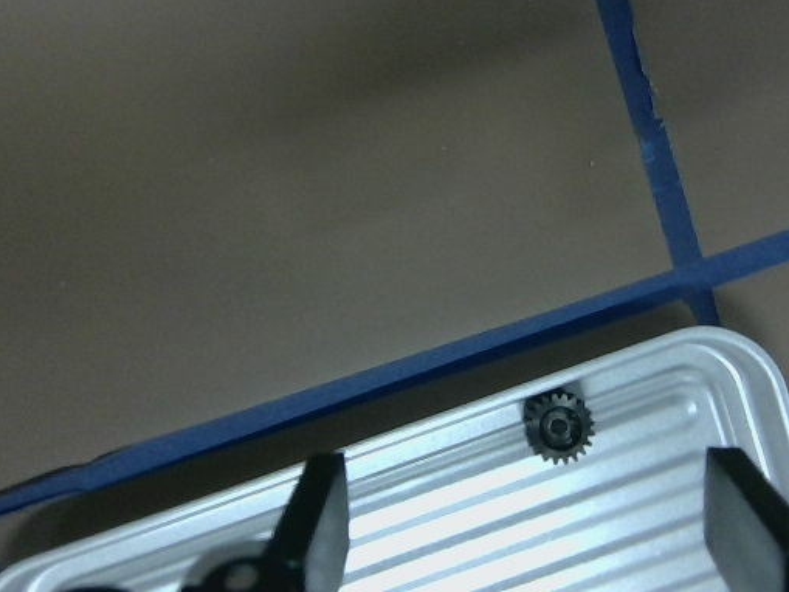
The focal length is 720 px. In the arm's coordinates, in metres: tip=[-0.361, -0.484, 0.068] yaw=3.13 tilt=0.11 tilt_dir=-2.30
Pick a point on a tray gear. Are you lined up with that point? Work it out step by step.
Tray gear: at (558, 426)
Spot straight below the gripper: (496, 407)
Offset right in the image ≈ 0.019 m
Offset up in the image ≈ -0.007 m
Image right, in the arm's axes = (cos(yaw), sin(yaw)) = (cos(3.13), sin(3.13)) = (-1.000, 0.012)
Image up, in the arm's axes = (-sin(yaw), cos(yaw)) = (-0.012, -1.000)
Move = offset right × image right + offset up × image up = 0.019 × (-1.000, 0.012) + (-0.007) × (-0.012, -1.000) = (-0.019, 0.007) m
New position = tip + move = (-0.361, -0.484) + (-0.019, 0.007) = (-0.380, -0.477) m
Length of the move = √((-0.019)² + 0.007²) = 0.02025 m
Lined up (within 0.02 m)? 0.02025 ≥ 0.02, so no
